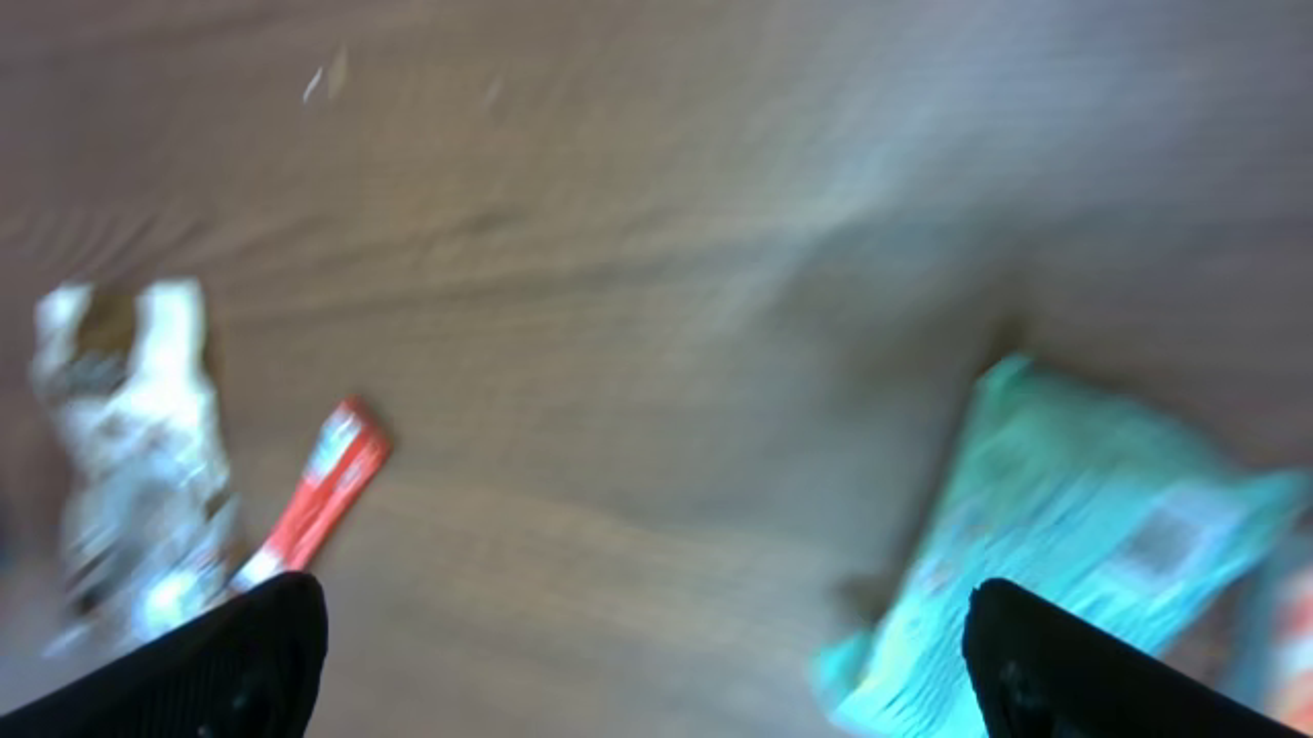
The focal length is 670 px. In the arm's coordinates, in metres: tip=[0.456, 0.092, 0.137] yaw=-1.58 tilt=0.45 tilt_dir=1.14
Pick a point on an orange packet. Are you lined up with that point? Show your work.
Orange packet: pixel (353, 447)
Going straight down, the gripper lands at: (826, 375)
Gap right in the image ≈ -0.215 m
Gap up in the image ≈ -0.059 m
Image right, in the arm's axes = (cos(yaw), sin(yaw)) = (cos(-1.58), sin(-1.58)) = (-0.009, -1.000)
Image up, in the arm's axes = (-sin(yaw), cos(yaw)) = (1.000, -0.009)
Move = gap right × image right + gap up × image up = -0.215 × (-0.009, -1.000) + (-0.059) × (1.000, -0.009) = (-0.057, 0.216) m
New position = tip + move = (0.456, 0.092) + (-0.057, 0.216) = (0.399, 0.308) m
Length of the move = √((-0.057)² + 0.216²) = 0.223 m
Lined up (within 0.02 m)? 0.223 ≥ 0.02, so no
